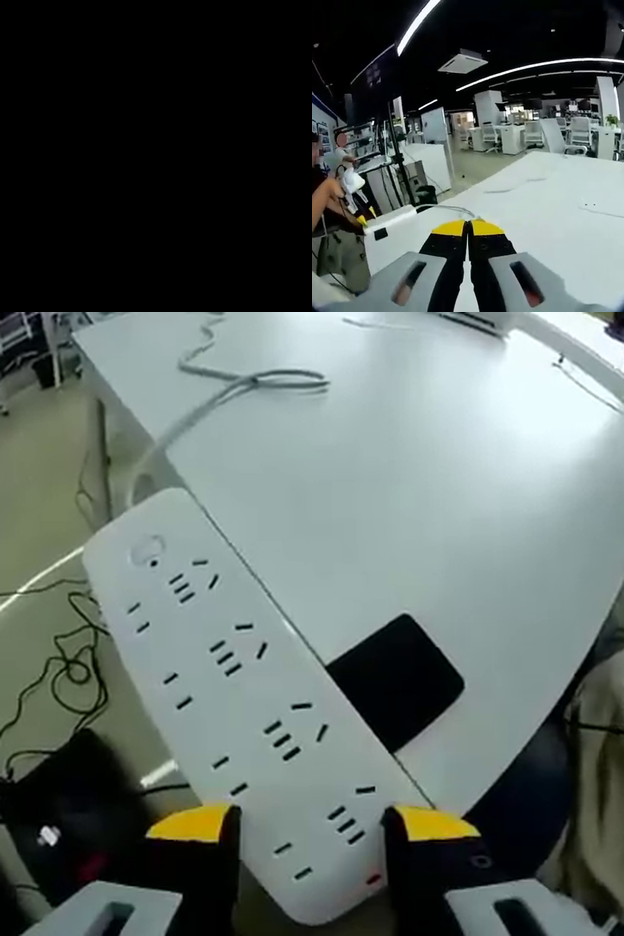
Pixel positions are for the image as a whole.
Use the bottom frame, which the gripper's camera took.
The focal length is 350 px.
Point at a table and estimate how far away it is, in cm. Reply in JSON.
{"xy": [449, 465], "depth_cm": 23.6}
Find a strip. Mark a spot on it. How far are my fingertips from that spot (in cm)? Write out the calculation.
Where the fingertips would meet: at (298, 782), depth ≈ 12.4 cm
Strip: at (232, 698), depth ≈ 13.8 cm
Ahead = object depth − fingertip depth = 13.8 − 12.4 = 1.4 cm
Right of the fingertips ≈ -2.6 cm
Down from the fingertips ≈ -3.0 cm
Straight-line distance = √(ahead² + right² + down²) = √(1.4² + (-2.6)² + (-3.0)²) = 4.2 cm
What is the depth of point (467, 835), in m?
0.080
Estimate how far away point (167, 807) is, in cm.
78.2
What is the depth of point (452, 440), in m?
0.256
